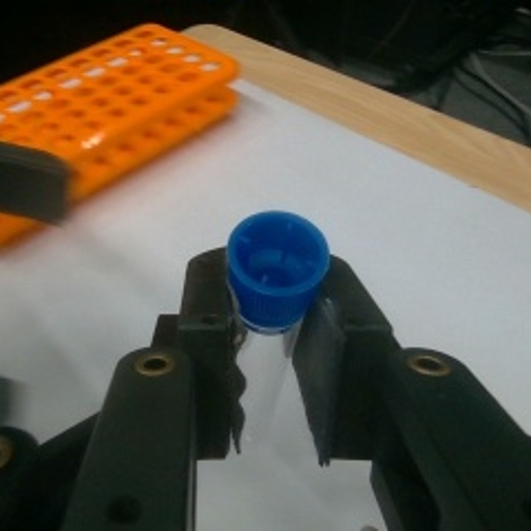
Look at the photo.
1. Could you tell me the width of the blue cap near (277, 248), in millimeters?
roughly 17 mm
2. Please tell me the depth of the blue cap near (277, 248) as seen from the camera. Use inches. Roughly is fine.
roughly 4 in
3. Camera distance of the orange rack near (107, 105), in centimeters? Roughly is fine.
roughly 35 cm
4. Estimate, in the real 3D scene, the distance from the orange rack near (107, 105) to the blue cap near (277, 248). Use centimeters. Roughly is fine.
roughly 30 cm
